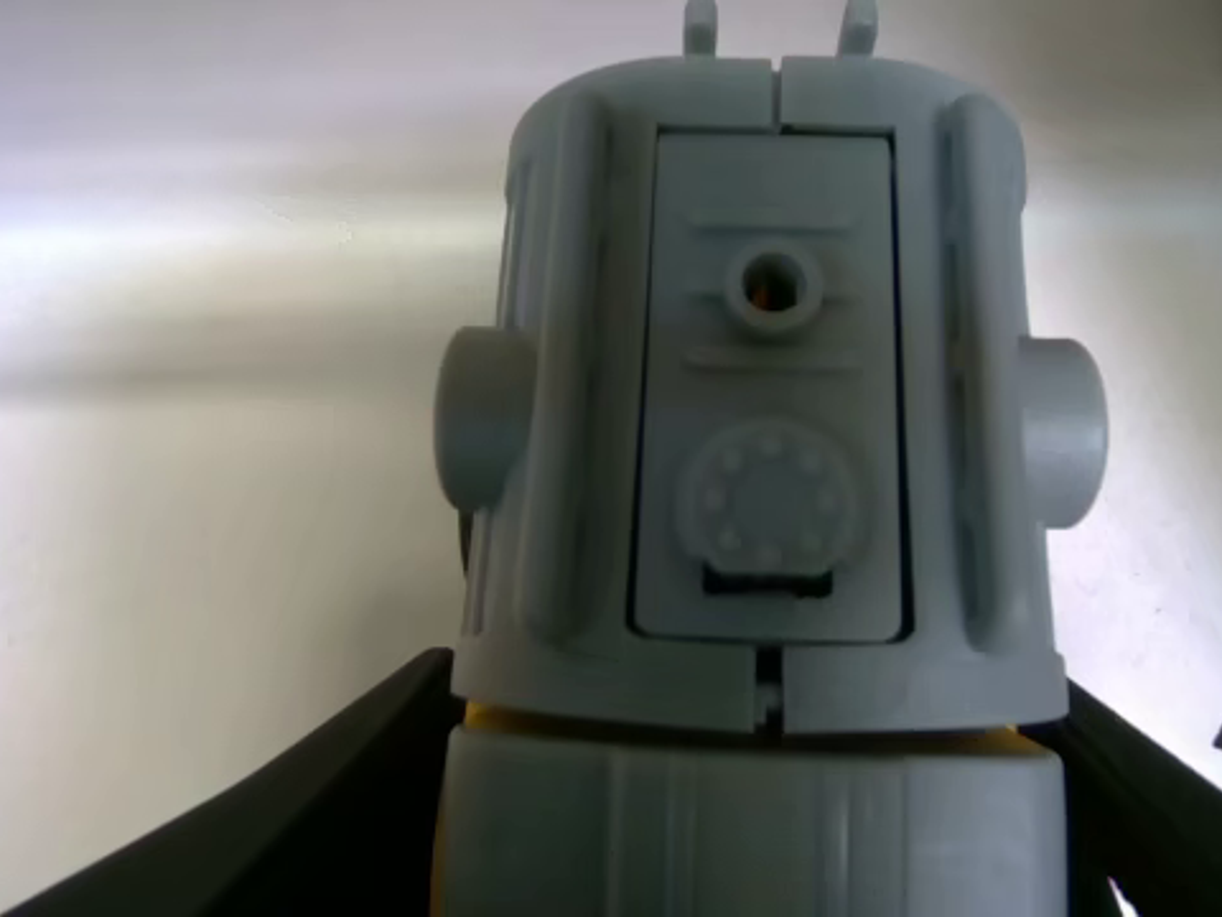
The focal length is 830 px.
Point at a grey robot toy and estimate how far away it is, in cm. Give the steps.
Position in the image: (762, 436)
Edge pixels: (439, 459), (1103, 459)
Size in pixels = 1103 - 439 = 664 px
Real size ≈ 6.1 cm
Distance from the camera = focal length · real size / size in pixels = 830 · 6.1 / 664 = 7.6 cm
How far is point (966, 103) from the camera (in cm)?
7.9
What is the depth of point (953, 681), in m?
0.070
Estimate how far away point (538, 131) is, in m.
0.084
